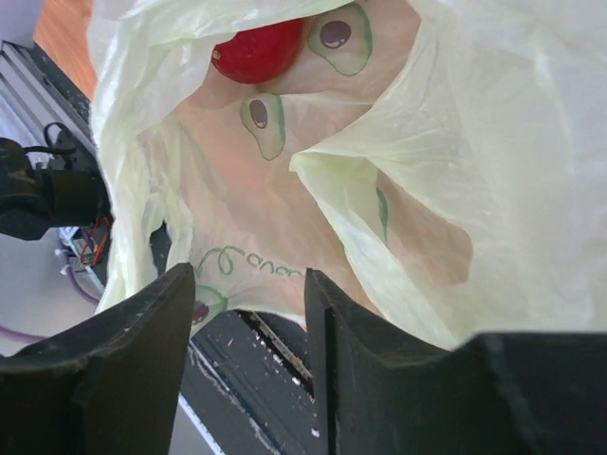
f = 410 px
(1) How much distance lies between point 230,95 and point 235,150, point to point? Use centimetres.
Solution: 4.5 centimetres
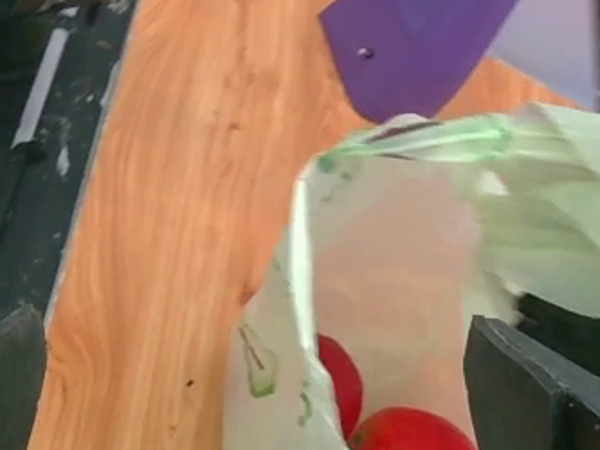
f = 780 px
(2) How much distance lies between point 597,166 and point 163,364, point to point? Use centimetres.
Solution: 31.0 centimetres
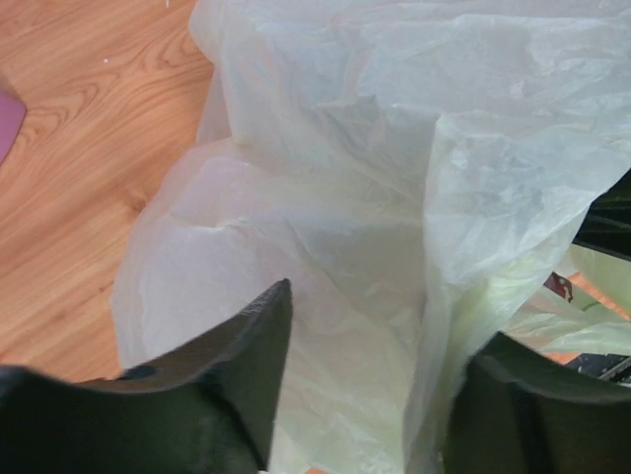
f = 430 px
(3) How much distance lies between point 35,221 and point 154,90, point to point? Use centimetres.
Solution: 13.5 centimetres
